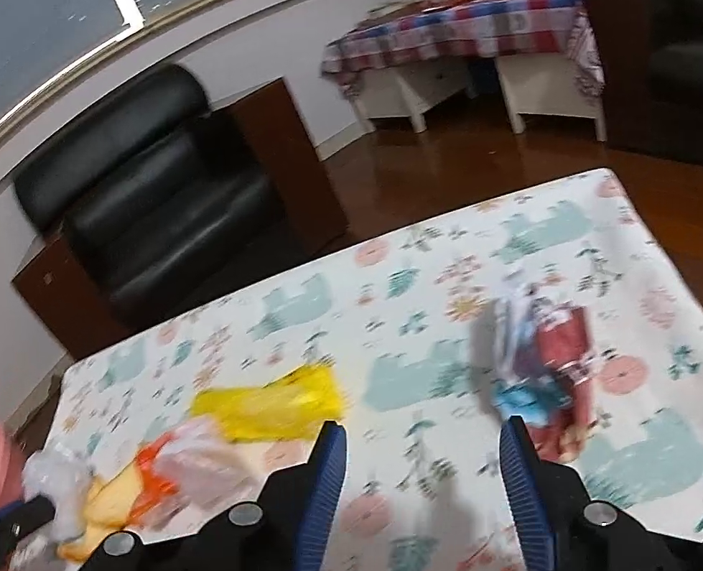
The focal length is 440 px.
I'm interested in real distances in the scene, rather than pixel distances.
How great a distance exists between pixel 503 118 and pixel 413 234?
1.69 m

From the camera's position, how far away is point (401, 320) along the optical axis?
10.07 inches

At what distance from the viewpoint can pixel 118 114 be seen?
54.29 inches

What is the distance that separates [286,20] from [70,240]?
4.606 ft

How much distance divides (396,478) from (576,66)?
1366 millimetres

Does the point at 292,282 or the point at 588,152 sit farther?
the point at 588,152

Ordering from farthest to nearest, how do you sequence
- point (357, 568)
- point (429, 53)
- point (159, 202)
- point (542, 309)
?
point (429, 53), point (159, 202), point (542, 309), point (357, 568)

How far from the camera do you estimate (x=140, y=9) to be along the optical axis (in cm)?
139.8

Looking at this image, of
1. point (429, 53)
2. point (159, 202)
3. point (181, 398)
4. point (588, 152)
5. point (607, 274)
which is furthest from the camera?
point (429, 53)

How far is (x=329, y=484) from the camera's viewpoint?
0.10 meters

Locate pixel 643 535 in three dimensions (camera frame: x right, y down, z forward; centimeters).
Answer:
(5.1, 4.5, 5.7)

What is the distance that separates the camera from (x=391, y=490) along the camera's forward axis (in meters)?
0.18

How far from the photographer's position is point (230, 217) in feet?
3.78

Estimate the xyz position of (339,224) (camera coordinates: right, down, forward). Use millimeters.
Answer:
(-40, -191, 1384)

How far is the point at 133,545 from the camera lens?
0.07m

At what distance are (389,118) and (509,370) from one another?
2.21 meters

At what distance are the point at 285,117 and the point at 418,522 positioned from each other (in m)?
1.18

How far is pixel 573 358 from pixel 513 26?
1.44m

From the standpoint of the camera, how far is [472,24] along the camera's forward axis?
51.69 inches

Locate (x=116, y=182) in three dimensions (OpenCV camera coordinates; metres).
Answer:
(-0.828, -0.363, 1.361)

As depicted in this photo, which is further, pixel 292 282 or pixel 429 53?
pixel 429 53

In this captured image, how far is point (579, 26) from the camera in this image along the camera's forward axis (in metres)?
1.01

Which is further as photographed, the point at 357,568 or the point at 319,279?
the point at 319,279
